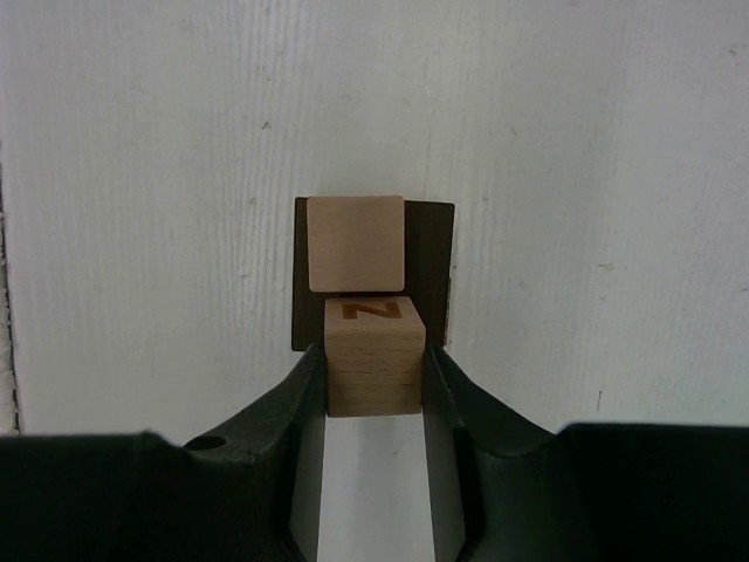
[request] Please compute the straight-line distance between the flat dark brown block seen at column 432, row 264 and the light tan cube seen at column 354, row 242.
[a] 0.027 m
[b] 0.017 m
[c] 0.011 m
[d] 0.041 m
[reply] [d]
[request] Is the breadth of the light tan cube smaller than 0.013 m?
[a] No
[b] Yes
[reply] [a]
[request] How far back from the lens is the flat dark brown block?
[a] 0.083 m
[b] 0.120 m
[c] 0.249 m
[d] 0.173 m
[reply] [d]
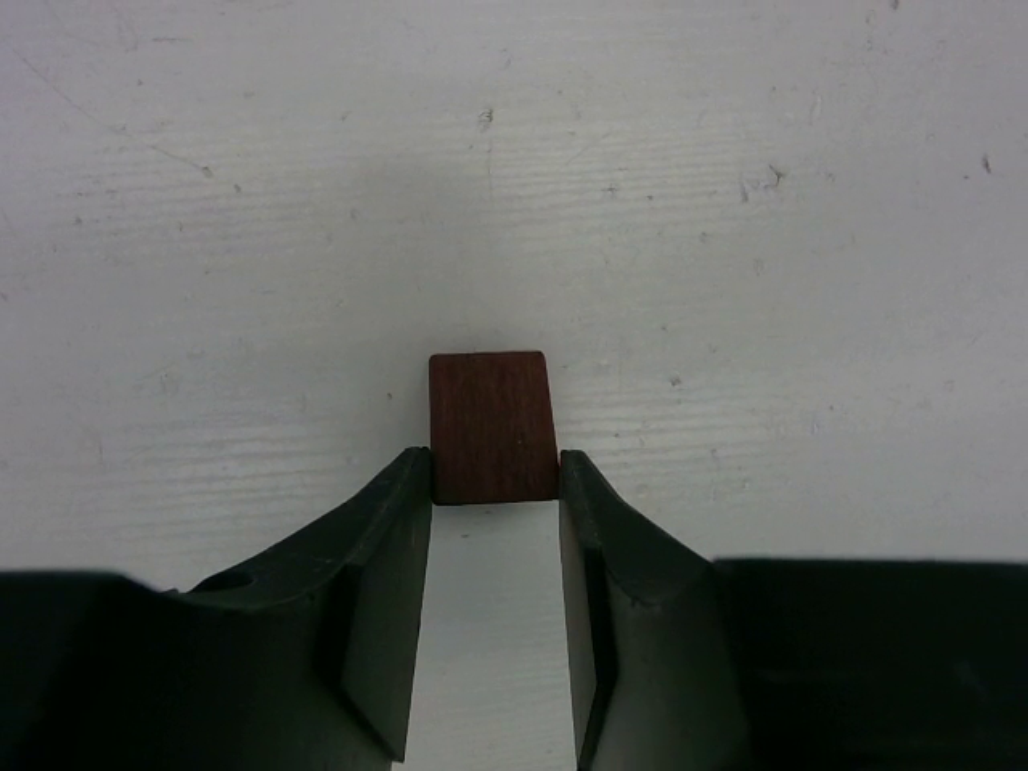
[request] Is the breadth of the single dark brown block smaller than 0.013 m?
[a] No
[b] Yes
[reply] [a]
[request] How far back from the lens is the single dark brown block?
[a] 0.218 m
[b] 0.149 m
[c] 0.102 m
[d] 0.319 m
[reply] [b]
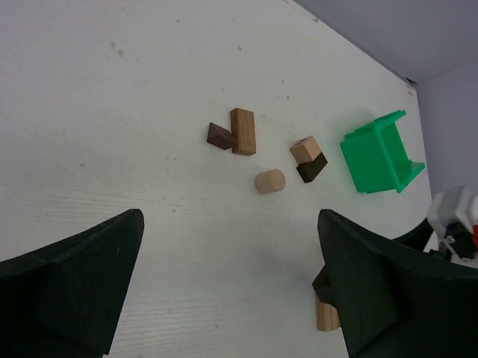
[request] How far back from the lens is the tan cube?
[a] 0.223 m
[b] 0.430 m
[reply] [b]
